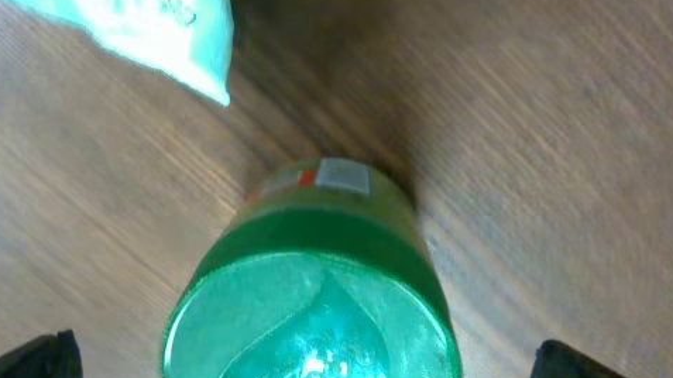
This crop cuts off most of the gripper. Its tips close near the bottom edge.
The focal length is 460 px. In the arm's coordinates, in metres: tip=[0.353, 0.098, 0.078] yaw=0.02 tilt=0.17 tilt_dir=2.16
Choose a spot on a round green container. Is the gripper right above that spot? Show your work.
Round green container: at (312, 360)
Where the gripper would land: (294, 351)
Error right in the image ~ 0.004 m
Error up in the image ~ -0.001 m
Image right, in the arm's axes = (cos(yaw), sin(yaw)) = (cos(0.02), sin(0.02)) = (1.000, 0.020)
Image up, in the arm's axes = (-sin(yaw), cos(yaw)) = (-0.020, 1.000)
Move = error right * image right + error up * image up = 0.004 * (1.000, 0.020) + (-0.001) * (-0.020, 1.000) = (0.004, -0.001) m
Target = tip + move = (0.353, 0.098) + (0.004, -0.001) = (0.357, 0.097) m
Length of the move = sqrt(0.004**2 + (-0.001)**2) = 0.004 m
Lined up (within 0.02 m)? 0.004 < 0.02, so yes
